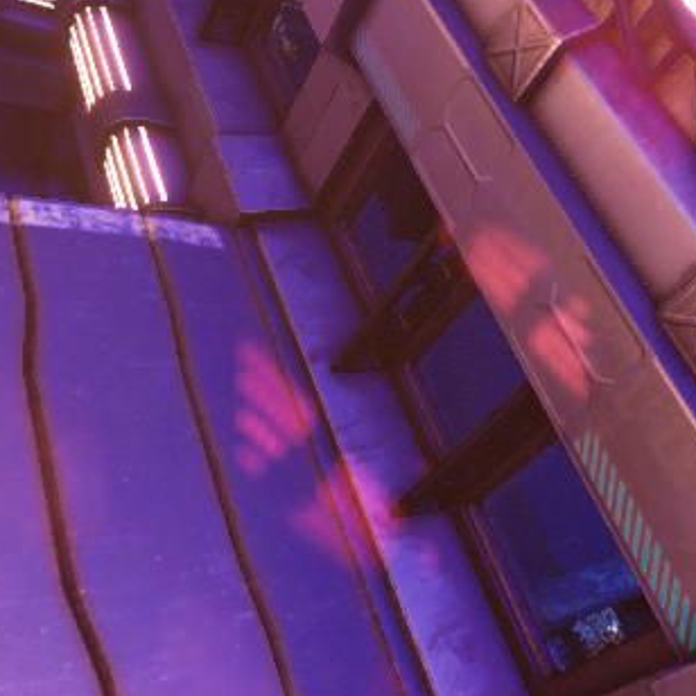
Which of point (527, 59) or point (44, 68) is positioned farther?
point (44, 68)

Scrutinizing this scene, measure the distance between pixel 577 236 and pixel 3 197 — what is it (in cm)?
372

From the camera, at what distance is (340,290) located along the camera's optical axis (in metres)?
5.75

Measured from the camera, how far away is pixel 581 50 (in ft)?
11.9

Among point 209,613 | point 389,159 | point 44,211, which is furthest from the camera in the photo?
point 389,159

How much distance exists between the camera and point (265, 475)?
4.60 metres

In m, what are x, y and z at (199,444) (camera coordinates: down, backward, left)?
(0.59, -4.52, 0.86)

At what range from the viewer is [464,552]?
15.3ft

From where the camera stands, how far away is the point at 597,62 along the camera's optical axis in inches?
141

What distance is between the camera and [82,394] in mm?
4376

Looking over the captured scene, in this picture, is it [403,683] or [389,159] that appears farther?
[389,159]

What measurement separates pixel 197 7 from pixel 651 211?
19.0 ft

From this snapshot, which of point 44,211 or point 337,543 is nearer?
point 337,543

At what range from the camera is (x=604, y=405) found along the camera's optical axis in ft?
10.2

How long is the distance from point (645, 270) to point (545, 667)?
2.50m

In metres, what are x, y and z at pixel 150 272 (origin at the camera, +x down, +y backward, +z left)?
(-0.50, -5.19, 1.31)

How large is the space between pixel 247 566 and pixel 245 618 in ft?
0.99

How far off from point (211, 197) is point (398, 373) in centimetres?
233

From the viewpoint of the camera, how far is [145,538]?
13.1 ft

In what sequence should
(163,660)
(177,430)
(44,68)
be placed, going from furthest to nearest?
(44,68), (177,430), (163,660)

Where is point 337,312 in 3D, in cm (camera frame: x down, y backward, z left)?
(-26, -561, 4)

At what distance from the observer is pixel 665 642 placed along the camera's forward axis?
11.2 feet

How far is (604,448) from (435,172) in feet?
6.09
